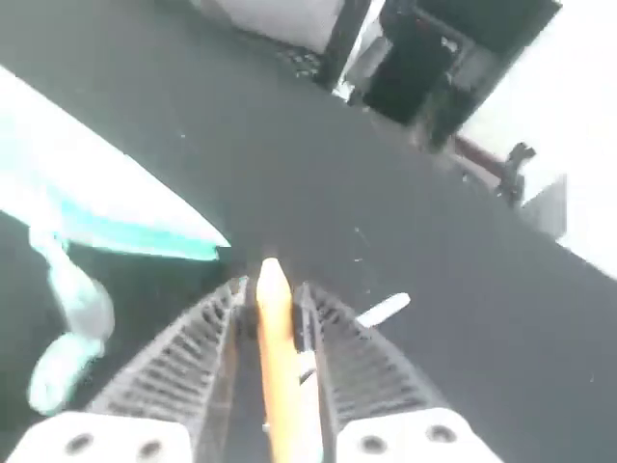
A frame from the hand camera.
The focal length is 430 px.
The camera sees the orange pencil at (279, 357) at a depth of 0.129 m.
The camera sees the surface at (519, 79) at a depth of 1.564 m.
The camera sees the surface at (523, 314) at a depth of 0.407 m.
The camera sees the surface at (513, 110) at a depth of 1.627 m.
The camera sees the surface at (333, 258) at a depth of 0.379 m.
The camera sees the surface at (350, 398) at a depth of 0.086 m.
